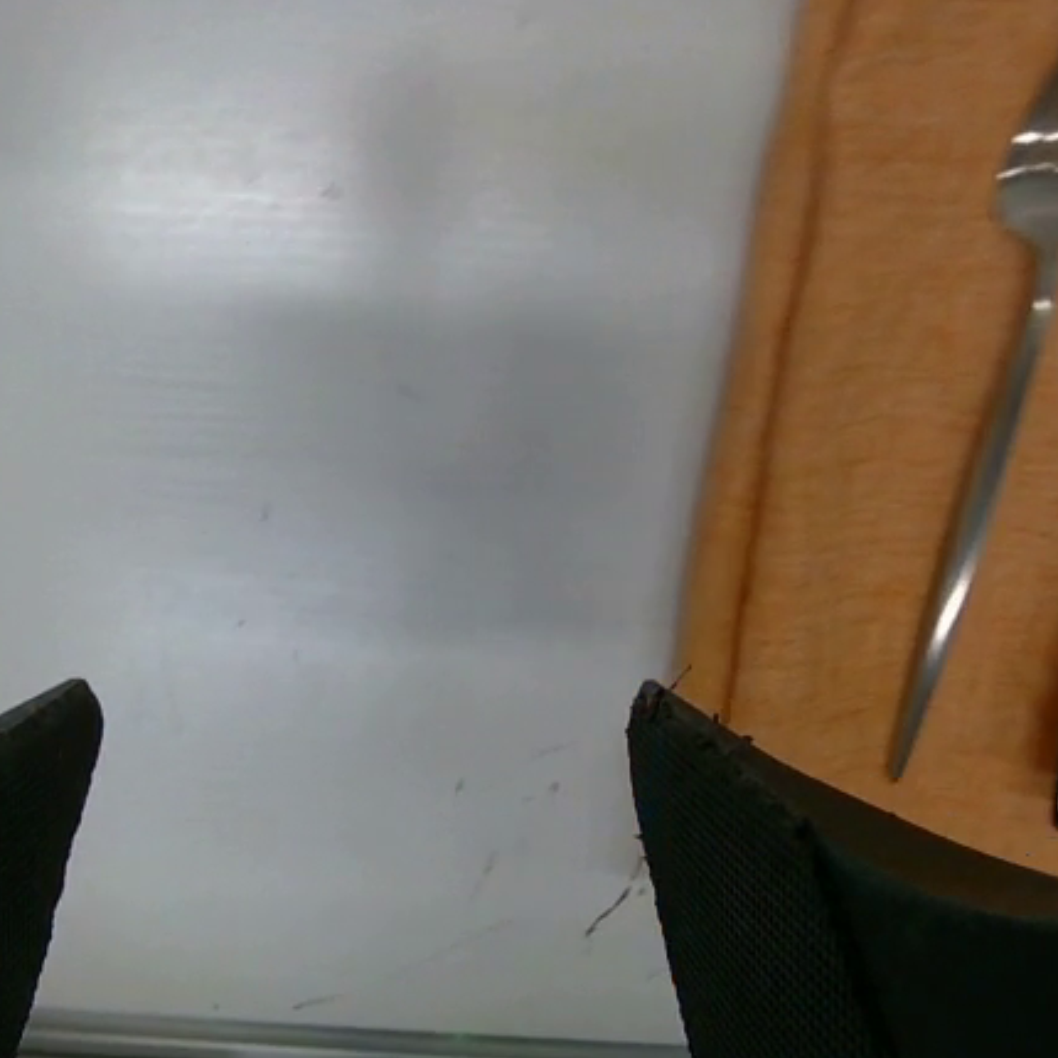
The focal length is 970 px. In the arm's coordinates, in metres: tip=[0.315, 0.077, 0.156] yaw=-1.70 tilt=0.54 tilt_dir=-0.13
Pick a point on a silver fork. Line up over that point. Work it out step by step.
Silver fork: at (1054, 173)
Going straight down, the gripper lands at: (377, 481)
Gap right in the image: about 0.171 m
Gap up in the image: about 0.085 m
Image right, in the arm's axes = (cos(yaw), sin(yaw)) = (cos(-1.70), sin(-1.70)) = (-0.129, -0.992)
Image up, in the arm's axes = (-sin(yaw), cos(yaw)) = (0.992, -0.129)
Move = gap right * image right + gap up * image up = 0.171 * (-0.129, -0.992) + 0.085 * (0.992, -0.129) = (0.062, -0.181) m
Target = tip + move = (0.315, 0.077) + (0.062, -0.181) = (0.377, -0.104) m
Length of the move = sqrt(0.062^2 + (-0.181)^2) = 0.191 m
Lined up before the move (within 0.02 m)? 0.191 >= 0.02, so no
